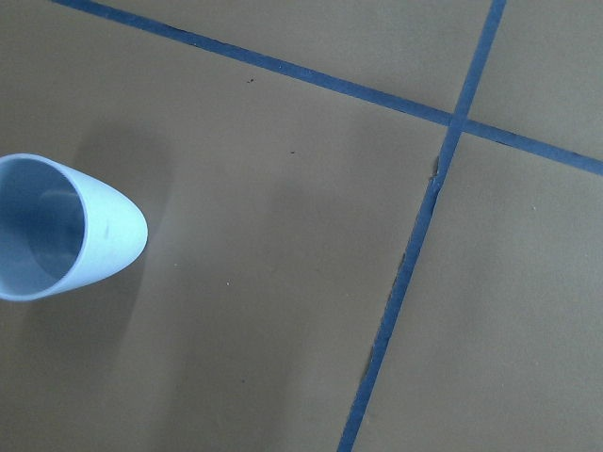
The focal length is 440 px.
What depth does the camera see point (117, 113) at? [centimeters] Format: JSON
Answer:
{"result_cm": 34.0}
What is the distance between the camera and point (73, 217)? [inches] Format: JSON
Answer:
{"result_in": 12.5}
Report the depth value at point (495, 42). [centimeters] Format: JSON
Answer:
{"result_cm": 32.3}
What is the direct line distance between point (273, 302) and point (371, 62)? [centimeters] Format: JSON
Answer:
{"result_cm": 19.5}
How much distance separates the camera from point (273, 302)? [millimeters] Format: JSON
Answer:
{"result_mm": 325}
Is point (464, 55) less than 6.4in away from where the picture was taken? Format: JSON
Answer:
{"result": false}
